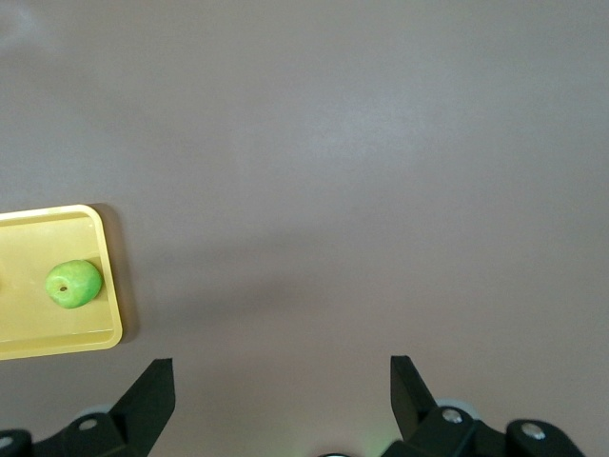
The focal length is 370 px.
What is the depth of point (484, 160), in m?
0.629
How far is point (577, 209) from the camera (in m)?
0.638
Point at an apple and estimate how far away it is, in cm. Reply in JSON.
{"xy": [72, 285], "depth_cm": 60.2}
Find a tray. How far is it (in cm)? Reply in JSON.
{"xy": [39, 238], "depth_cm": 65.9}
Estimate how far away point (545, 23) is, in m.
0.596
